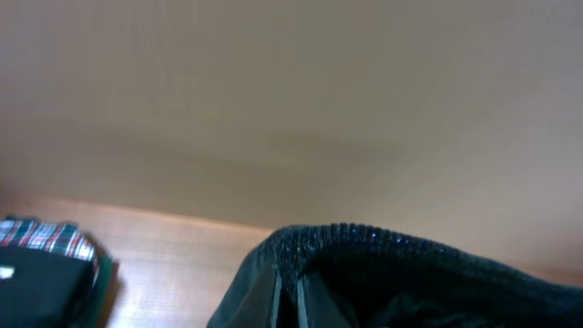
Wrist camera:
> I'd like the distance from the camera to point [543, 73].
0.321 m
> What's the 3D distance point [543, 73] to point [77, 257]?
0.682 m
> depth from camera for point [77, 257]
0.468 m
> Are the camera and point [541, 75] less than 0.18 m apart? Return a boolean.
false
> Between point [217, 238] and point [393, 127], what's the distance?
0.408 m
> Estimate the distance from the camera to point [393, 127].
0.397 m
> What's the as-the-crow-flies distance from point [541, 75] to point [201, 230]?
0.592 m
